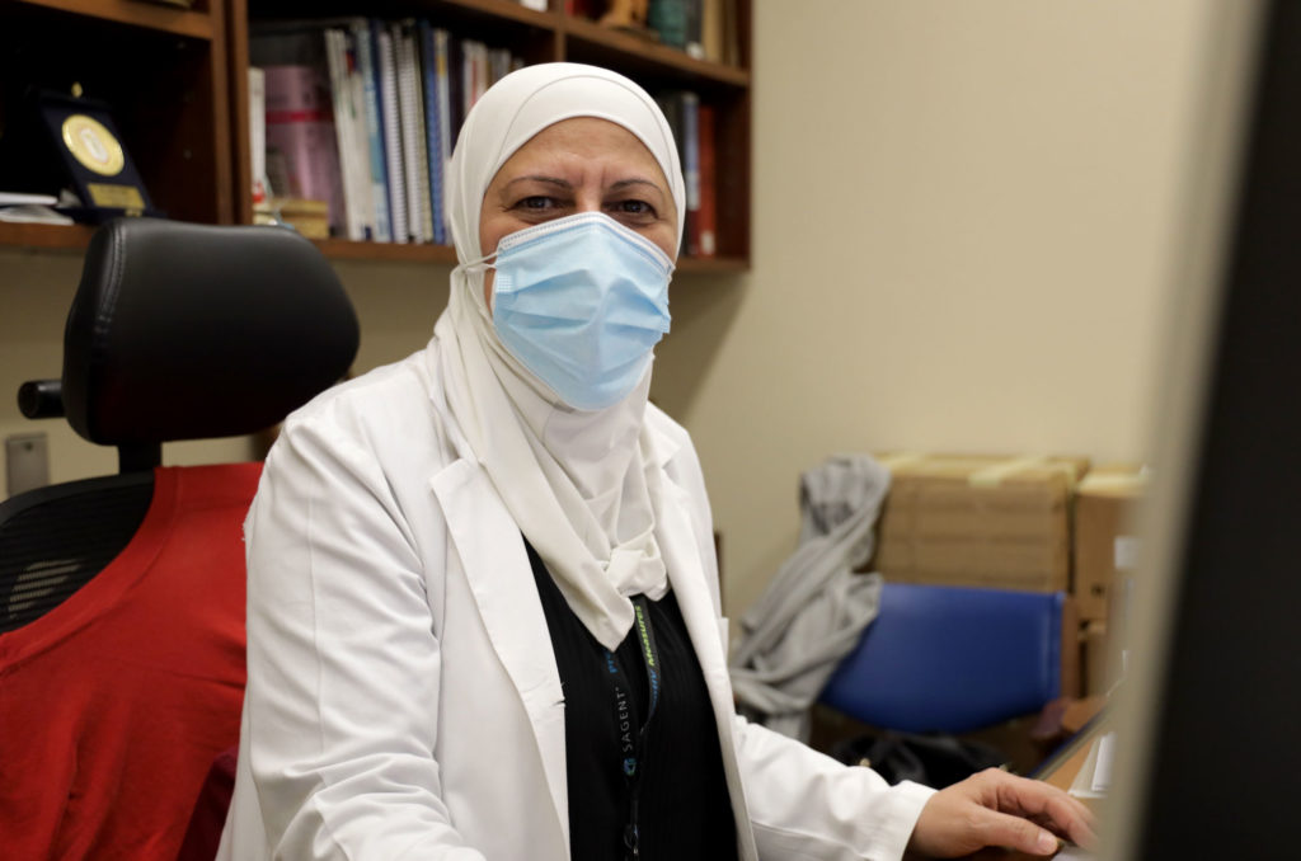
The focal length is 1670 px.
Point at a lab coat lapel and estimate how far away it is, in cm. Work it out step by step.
Pixel: (508, 607)
Edges: (459, 460), (566, 842)
Span in pixels = √((566 - 459)² + (842 - 460)²) = 397 px
True span ≈ 28.9 cm
Depth = focal length · true span / span in pixels = 1670 · 28.9 / 397 = 121.6 cm
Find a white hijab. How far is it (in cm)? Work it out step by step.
Pixel: (512, 407)
Edges: (519, 73), (606, 645)
Span in pixels = √((606 - 519)² + (645 - 73)²) = 579 px
True span ≈ 45.5 cm
Depth = focal length · true span / span in pixels = 1670 · 45.5 / 579 = 131.2 cm
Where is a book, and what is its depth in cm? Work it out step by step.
Pixel: (374, 128)
Edges: (361, 19), (384, 240)
Span in pixels = √((384 - 361)² + (240 - 19)²) = 222 px
True span ≈ 26.3 cm
Depth = focal length · true span / span in pixels = 1670 · 26.3 / 222 = 197.8 cm
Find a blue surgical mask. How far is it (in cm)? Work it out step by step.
Pixel: (583, 306)
Edges: (552, 222), (616, 401)
Span in pixels = √((616 - 552)² + (401 - 222)²) = 190 px
True span ≈ 14.8 cm
Depth = focal length · true span / span in pixels = 1670 · 14.8 / 190 = 130.1 cm
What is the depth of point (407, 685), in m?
1.151
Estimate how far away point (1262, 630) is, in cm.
59.3
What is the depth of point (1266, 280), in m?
0.584
